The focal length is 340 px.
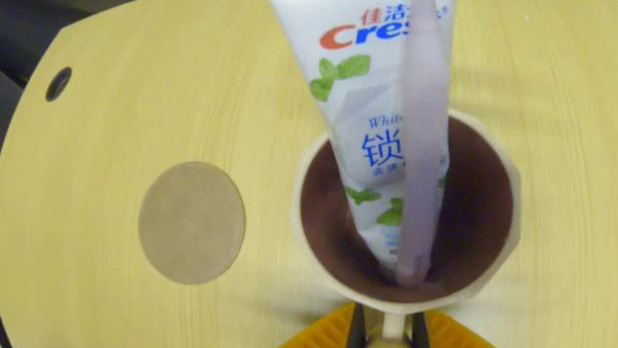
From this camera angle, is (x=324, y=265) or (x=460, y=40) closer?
(x=324, y=265)

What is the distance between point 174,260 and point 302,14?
21.3cm

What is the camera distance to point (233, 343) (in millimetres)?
191

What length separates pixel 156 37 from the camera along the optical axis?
1.054 ft

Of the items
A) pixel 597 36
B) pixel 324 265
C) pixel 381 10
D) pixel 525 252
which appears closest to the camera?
pixel 381 10

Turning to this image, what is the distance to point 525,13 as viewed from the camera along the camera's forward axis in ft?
0.738

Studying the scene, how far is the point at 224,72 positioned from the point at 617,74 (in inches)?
13.92

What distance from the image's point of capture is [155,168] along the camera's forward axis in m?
0.253

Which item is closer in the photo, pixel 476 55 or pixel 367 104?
pixel 367 104

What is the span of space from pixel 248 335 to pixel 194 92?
21.9 cm

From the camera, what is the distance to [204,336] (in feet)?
0.647

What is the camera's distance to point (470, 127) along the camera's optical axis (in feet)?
0.345

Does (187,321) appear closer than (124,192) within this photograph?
Yes

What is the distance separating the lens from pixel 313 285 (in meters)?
0.192

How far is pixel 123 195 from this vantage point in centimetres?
25.5

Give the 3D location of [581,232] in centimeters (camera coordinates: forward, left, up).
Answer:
(15.7, -17.4, -4.6)

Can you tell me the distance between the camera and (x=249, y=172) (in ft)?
0.753

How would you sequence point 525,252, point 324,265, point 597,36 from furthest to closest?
point 597,36 > point 525,252 > point 324,265

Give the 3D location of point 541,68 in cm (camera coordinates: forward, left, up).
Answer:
(20.4, -18.2, 9.9)

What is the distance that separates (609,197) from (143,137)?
14.87 inches

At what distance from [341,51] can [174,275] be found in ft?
0.702

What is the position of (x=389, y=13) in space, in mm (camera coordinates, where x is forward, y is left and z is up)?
(67, -17, 43)

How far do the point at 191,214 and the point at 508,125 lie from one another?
0.238 m
